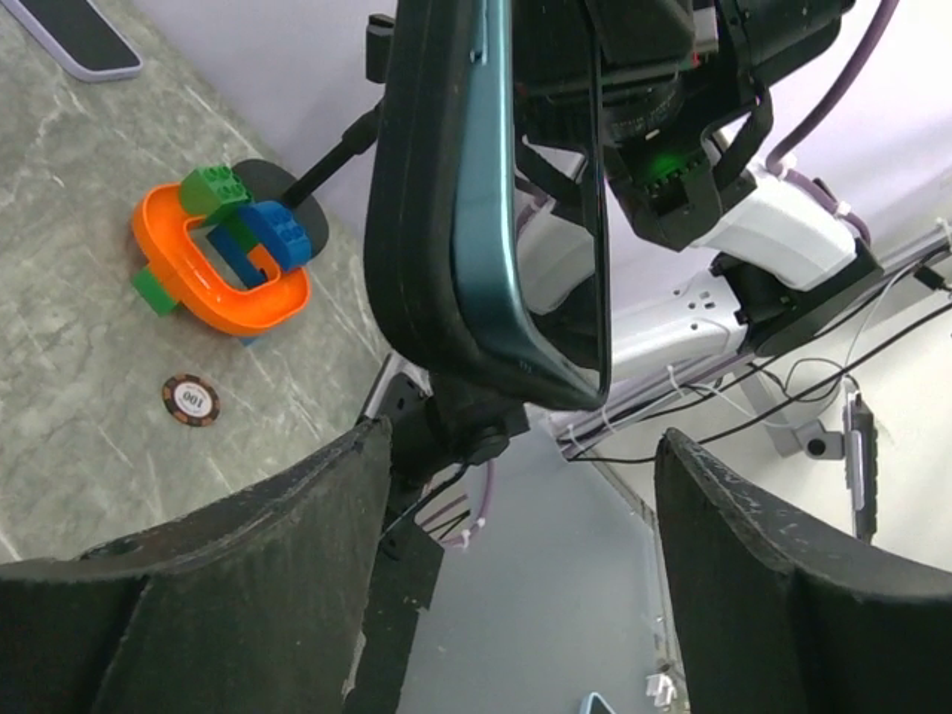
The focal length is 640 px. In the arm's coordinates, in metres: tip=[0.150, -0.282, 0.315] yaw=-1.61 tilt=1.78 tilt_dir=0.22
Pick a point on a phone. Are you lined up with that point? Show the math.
Phone: pixel (497, 195)
Where the gripper would land if lowered straight down: left of the picture
Gap right in the picture ≈ -0.054 m, ignoring height (the point only appears right of the landing spot because of the viewpoint)
Gap up in the picture ≈ -0.040 m
Picture right, in the arm's axes = (cos(yaw), sin(yaw)) = (cos(-1.61), sin(-1.61)) = (-0.039, -0.999)
Picture up, in the arm's axes = (-sin(yaw), cos(yaw)) = (0.999, -0.039)
Move = gap right · picture right + gap up · picture up = -0.054 · (-0.039, -0.999) + (-0.040) · (0.999, -0.039) = (-0.038, 0.056) m
Goal = tip + move = (0.150, -0.282) + (-0.038, 0.056) = (0.112, -0.226) m
Length of the move = √((-0.038)² + 0.056²) = 0.068 m
Lined up (within 0.02 m)? 0.068 ≥ 0.02, so no
